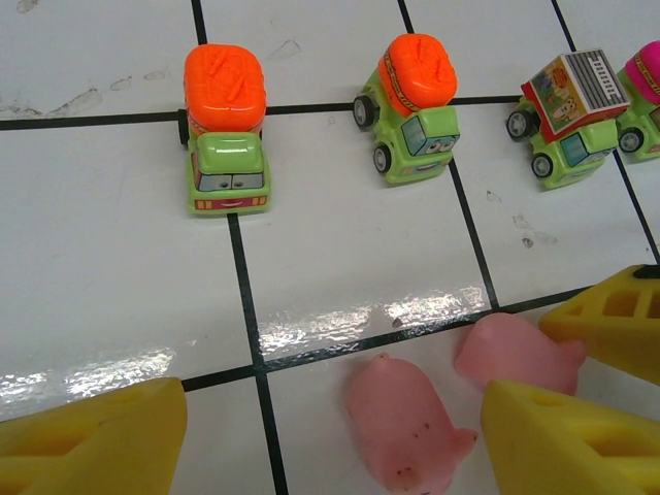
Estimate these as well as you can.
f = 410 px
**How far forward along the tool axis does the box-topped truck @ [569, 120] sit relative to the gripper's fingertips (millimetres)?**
109

